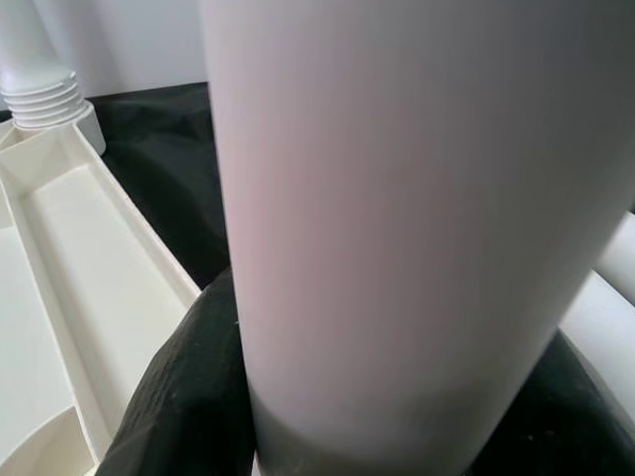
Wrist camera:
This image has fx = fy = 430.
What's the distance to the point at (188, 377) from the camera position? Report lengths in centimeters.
about 5.8 centimeters
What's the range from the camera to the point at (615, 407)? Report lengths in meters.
about 0.060 meters
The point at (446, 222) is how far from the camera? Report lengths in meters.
about 0.045 meters
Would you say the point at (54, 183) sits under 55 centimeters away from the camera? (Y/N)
Y
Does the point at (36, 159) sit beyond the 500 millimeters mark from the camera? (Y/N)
N
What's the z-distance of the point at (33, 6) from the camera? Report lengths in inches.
about 12.9 inches
